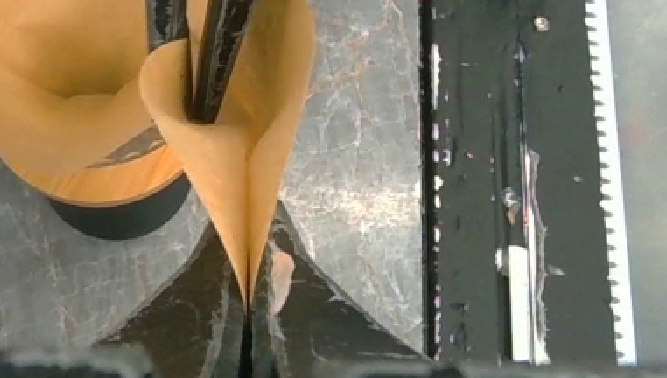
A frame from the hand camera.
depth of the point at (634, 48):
545 millimetres
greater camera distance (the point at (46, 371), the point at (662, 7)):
the point at (662, 7)
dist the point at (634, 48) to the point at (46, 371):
569 millimetres
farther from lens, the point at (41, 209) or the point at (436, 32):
the point at (436, 32)
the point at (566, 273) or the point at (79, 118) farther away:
the point at (566, 273)
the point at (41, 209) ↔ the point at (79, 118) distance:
176 millimetres
